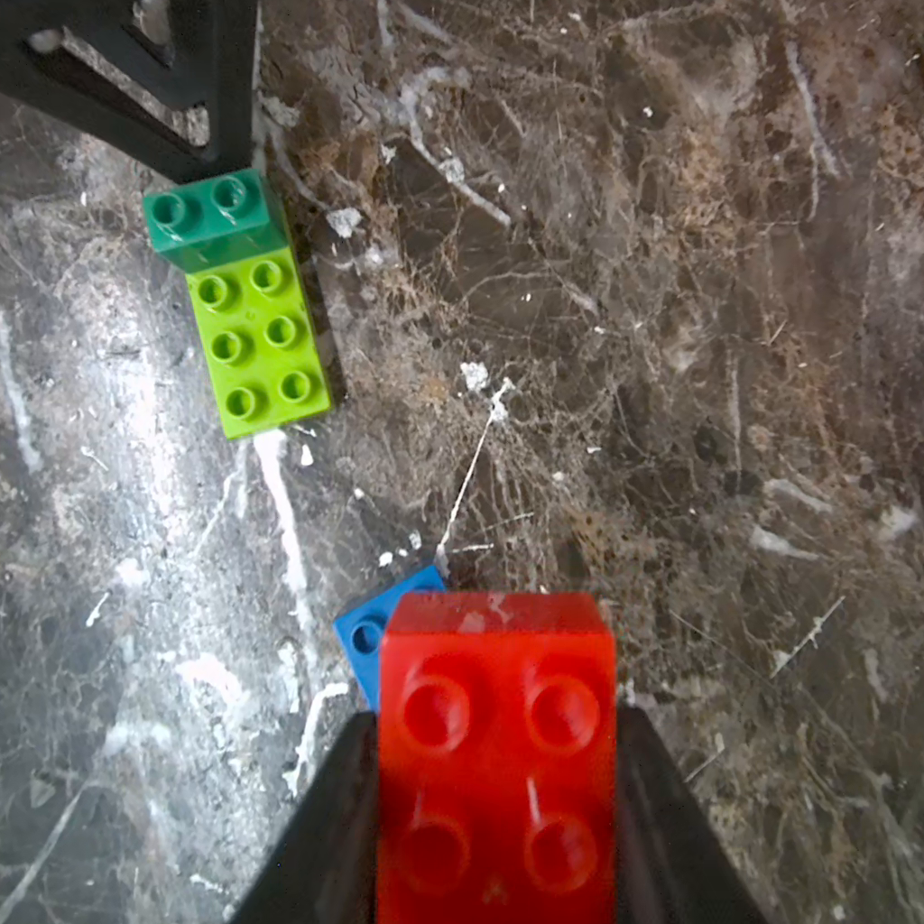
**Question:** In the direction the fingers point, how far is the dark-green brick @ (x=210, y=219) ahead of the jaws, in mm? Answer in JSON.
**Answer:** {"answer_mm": 104}

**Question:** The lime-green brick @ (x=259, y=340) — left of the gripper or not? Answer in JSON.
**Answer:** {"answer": true}

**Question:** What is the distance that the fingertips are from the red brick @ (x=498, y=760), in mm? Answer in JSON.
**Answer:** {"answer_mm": 18}

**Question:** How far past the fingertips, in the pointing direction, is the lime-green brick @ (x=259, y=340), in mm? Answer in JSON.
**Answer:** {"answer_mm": 103}

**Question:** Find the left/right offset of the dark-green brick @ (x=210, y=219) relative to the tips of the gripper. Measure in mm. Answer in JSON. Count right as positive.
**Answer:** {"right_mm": -80}

